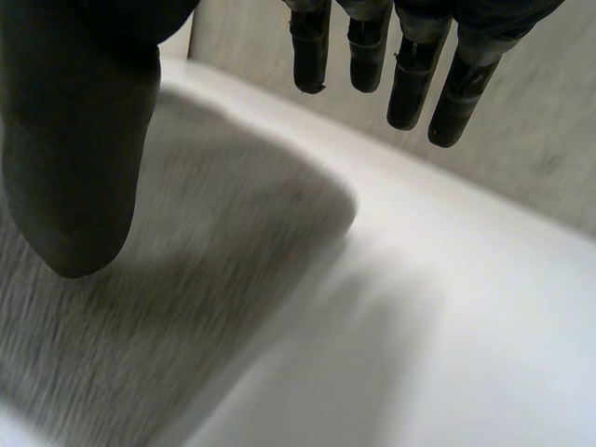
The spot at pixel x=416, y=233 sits 13.6 inches from the camera.
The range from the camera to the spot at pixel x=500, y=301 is 10.9 inches.
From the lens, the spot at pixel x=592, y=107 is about 18.6 inches away.
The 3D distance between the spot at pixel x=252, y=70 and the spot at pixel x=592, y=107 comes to 23.4 inches.
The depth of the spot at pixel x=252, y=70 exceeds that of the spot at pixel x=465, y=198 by 11.2 inches.
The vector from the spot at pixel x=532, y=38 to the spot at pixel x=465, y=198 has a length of 9.2 inches.
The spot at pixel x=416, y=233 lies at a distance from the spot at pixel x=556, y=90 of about 13.2 inches.
